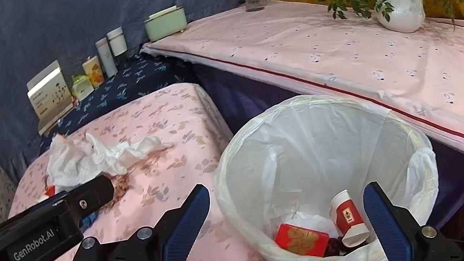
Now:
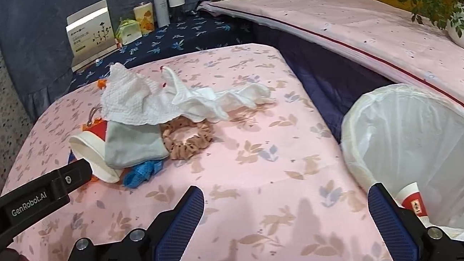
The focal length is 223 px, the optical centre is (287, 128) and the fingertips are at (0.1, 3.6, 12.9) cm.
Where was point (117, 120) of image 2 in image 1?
[60, 184]
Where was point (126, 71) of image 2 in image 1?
[61, 142]
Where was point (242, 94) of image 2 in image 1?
[139, 147]
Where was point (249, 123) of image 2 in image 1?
[153, 169]
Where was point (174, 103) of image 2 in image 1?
[97, 163]
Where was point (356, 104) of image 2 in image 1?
[238, 133]
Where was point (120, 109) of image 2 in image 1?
[60, 175]
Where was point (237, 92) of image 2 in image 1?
[135, 146]
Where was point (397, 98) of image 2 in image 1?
[295, 112]
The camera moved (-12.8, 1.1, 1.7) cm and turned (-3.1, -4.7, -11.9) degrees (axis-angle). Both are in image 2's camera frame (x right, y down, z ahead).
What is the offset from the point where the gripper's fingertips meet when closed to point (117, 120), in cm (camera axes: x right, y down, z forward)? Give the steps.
In image 1: (60, 184)
Lens distortion: too large to triangulate
Depth ≈ 18.8 cm
Right of the camera ≈ -18.1 cm
Down from the camera ≈ -0.9 cm
From the fingertips = (right, down, depth) − fingertips = (-18.1, -0.9, 18.8) − (0.1, 3.6, 12.9) = (-18.2, -4.5, 5.9) cm
Between the fingers? no
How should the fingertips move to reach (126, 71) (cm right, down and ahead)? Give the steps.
In image 1: (61, 142)
Lens distortion: too large to triangulate
Depth ≈ 21.0 cm
Right of the camera ≈ -19.3 cm
Down from the camera ≈ -6.9 cm
From the fingertips = (right, down, depth) − fingertips = (-19.3, -6.9, 21.0) − (0.1, 3.6, 12.9) = (-19.4, -10.5, 8.1) cm
Between the fingers? no
